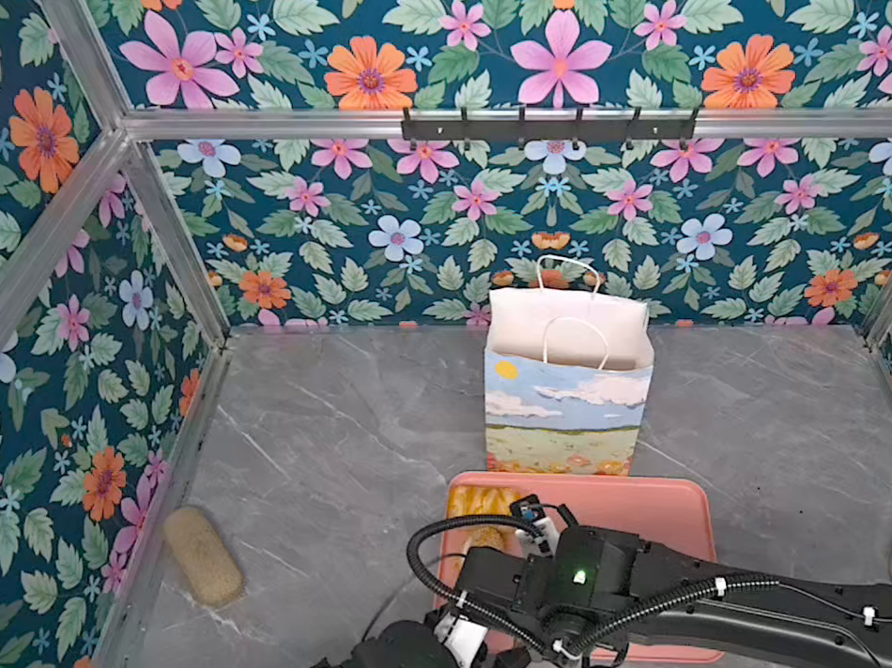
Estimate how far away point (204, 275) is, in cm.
118.0
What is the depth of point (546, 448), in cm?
96.4
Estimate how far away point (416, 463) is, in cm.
106.7
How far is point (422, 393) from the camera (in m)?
1.15
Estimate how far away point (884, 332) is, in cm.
124.6
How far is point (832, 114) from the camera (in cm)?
95.2
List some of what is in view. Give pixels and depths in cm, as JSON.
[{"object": "black hook rail", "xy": [412, 129], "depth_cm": 93.6}]
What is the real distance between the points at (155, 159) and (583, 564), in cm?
89.9
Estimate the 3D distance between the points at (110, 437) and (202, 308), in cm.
31.2
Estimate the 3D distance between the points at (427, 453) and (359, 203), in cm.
40.4
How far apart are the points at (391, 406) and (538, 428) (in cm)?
30.6
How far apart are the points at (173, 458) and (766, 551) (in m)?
0.94
